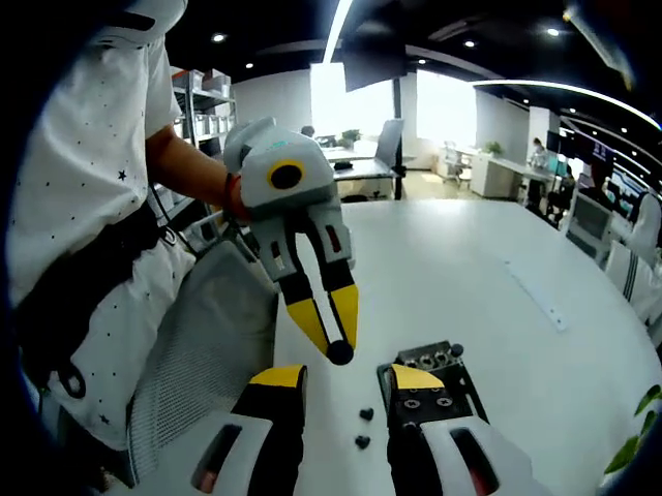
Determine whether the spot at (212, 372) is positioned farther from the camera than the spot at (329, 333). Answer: No
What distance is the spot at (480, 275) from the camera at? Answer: About 45.9 cm
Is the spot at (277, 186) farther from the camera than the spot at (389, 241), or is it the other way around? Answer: The spot at (389, 241)
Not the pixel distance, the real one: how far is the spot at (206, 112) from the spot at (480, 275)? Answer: About 350.7 cm
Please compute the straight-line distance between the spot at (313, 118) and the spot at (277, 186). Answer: About 442.6 cm
